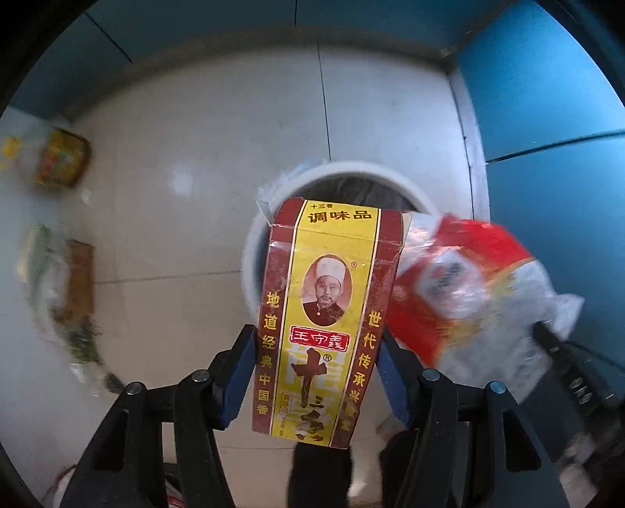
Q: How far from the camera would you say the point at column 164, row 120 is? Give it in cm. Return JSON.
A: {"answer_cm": 44.3}
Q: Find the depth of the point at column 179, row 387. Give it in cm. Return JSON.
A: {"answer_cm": 6.4}
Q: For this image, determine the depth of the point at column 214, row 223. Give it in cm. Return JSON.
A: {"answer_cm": 49.6}
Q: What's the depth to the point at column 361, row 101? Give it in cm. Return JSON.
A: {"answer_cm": 48.6}
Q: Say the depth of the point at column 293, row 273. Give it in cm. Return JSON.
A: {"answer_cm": 10.6}
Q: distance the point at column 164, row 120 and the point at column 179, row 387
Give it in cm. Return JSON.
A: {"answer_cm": 65.1}
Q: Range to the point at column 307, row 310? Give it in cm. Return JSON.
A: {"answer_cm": 10.5}
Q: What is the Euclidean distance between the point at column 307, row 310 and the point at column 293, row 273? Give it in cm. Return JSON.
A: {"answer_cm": 1.8}
